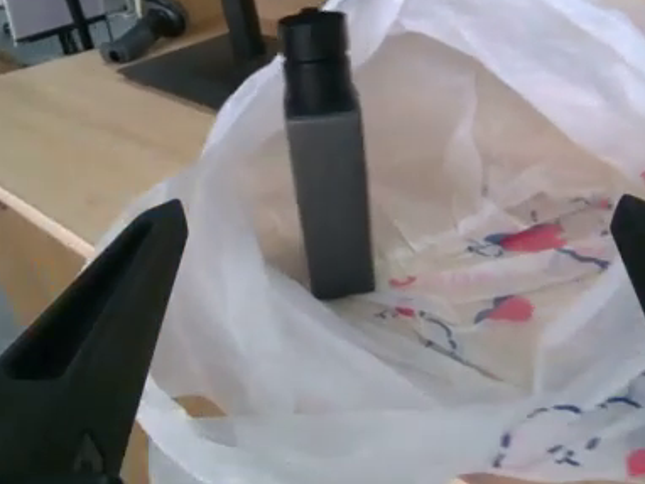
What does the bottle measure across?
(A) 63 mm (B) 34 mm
B
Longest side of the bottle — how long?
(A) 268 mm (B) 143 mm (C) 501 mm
B
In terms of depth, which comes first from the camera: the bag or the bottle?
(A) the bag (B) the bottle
A
